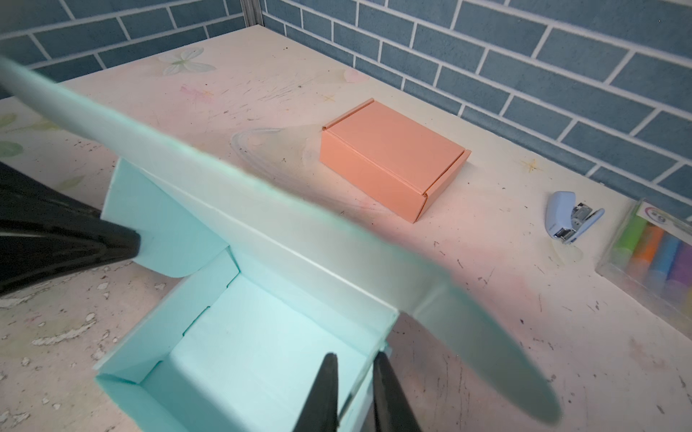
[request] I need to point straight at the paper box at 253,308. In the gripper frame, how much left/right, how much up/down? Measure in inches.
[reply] It's 3.3 in to the left and 2.7 in down in the gripper's frame.
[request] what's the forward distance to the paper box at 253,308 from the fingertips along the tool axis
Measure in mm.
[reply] I'd say 99 mm.
